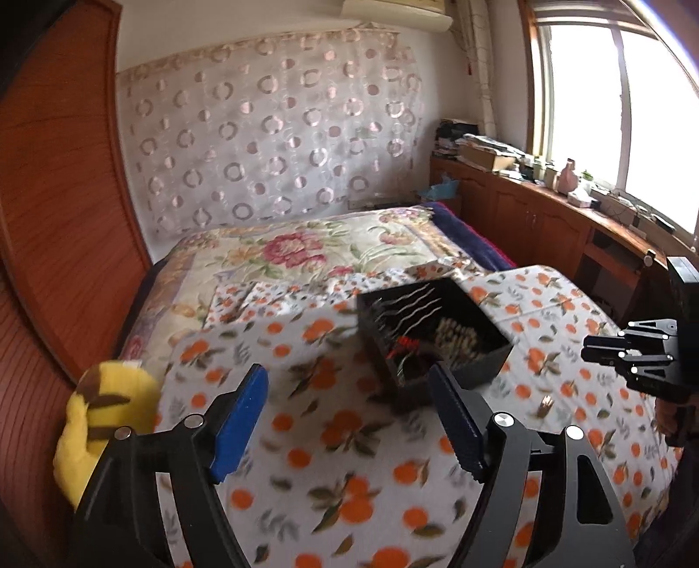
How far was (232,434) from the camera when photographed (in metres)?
0.071

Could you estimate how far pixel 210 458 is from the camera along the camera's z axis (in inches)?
2.24

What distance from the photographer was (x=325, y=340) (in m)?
0.322

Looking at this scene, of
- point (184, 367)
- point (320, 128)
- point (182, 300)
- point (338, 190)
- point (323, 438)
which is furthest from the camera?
point (338, 190)

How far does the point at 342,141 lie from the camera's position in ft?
5.877

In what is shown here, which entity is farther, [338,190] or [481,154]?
[338,190]

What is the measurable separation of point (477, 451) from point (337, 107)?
6.955 ft

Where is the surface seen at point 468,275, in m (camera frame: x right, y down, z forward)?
(0.412, -0.076, 0.863)

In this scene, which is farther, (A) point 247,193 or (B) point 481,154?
(A) point 247,193

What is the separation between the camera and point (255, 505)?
0.165 metres

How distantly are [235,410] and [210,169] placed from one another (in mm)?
2063

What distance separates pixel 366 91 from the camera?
5.161 ft

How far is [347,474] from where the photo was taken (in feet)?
0.632

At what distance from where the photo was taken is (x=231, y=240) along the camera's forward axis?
1191 mm

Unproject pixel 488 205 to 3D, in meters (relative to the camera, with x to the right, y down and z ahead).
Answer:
(0.937, -0.620, 1.558)

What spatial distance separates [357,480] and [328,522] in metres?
0.045

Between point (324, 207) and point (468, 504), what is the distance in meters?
2.132
